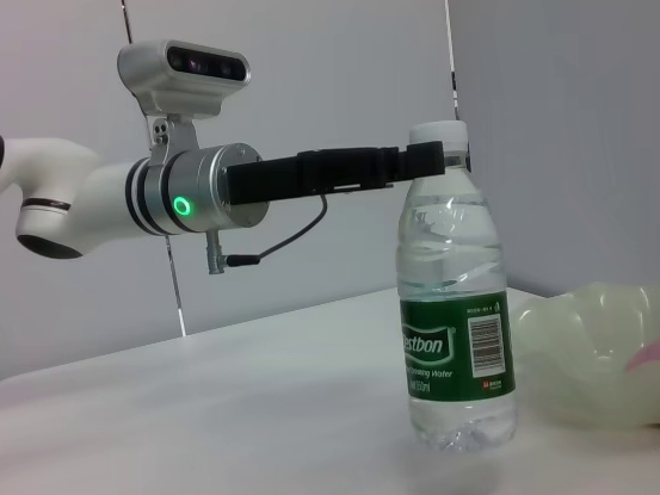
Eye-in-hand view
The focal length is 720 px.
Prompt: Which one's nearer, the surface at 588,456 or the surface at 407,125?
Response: Of the surface at 588,456 and the surface at 407,125, the one in front from the camera's view is the surface at 588,456.

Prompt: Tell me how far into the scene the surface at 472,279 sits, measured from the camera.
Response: In camera coordinates, the surface at 472,279 has a depth of 15 in.

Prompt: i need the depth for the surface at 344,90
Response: From the viewpoint of this photo, the surface at 344,90 is 36 in away.

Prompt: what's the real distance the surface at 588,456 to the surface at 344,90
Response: The Euclidean distance from the surface at 588,456 to the surface at 344,90 measures 23 in.

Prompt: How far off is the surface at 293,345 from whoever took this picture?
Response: Measured from the camera, the surface at 293,345 is 31 in away.

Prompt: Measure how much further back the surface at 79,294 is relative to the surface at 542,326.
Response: Relative to the camera, the surface at 79,294 is deeper than the surface at 542,326 by 10 in.

